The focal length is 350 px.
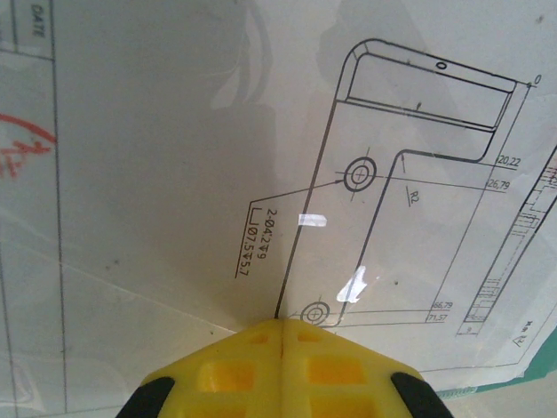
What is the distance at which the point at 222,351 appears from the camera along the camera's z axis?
72 millimetres

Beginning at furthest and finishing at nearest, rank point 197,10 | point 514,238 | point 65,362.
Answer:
point 514,238 > point 65,362 > point 197,10

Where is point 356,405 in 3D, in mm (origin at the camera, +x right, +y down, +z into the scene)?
(13, 33, 59)

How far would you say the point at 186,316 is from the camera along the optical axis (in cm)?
7.8

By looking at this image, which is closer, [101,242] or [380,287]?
[101,242]

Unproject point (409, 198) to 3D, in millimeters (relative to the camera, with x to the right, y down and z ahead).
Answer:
(29, -2, 79)

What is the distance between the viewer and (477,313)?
107 mm

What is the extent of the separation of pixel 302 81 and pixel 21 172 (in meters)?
0.05

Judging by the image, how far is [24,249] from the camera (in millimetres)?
61

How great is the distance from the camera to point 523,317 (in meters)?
0.12

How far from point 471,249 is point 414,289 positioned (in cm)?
1.8

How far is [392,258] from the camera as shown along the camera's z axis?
0.279 ft

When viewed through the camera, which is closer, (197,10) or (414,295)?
(197,10)

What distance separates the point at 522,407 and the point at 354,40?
7.49 inches

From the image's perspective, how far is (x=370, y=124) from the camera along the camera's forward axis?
0.07 m

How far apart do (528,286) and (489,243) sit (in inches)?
1.24

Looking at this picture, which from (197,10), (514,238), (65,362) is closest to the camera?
(197,10)

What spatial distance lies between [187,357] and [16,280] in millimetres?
35

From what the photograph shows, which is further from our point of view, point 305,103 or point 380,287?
point 380,287

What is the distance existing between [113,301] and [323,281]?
46mm

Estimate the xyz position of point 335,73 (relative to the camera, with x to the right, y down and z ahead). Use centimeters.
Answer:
(1.0, -2.4, 6.2)

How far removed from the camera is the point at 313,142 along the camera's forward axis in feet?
0.22

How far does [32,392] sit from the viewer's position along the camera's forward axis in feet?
0.24
